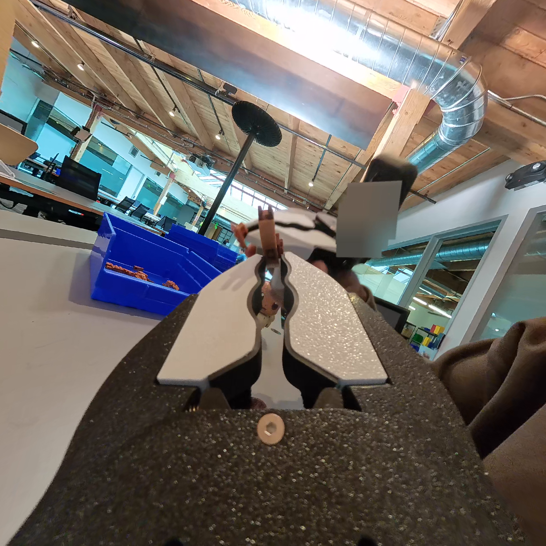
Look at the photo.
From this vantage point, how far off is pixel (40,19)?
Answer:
439.8cm
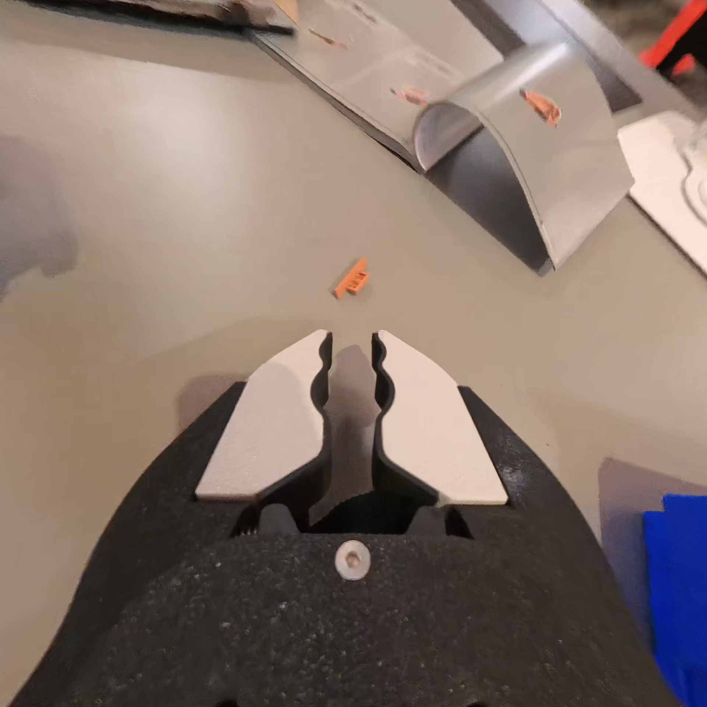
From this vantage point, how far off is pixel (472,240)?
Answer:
21.8cm
